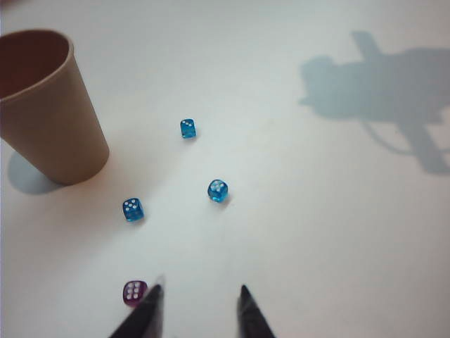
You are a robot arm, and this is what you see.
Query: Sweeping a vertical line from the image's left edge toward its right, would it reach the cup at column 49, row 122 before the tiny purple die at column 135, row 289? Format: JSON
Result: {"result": "yes"}
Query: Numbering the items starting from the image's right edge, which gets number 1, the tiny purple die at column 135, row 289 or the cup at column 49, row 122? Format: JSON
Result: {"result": "the tiny purple die"}
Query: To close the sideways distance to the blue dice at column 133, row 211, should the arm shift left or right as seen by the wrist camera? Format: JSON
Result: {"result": "left"}
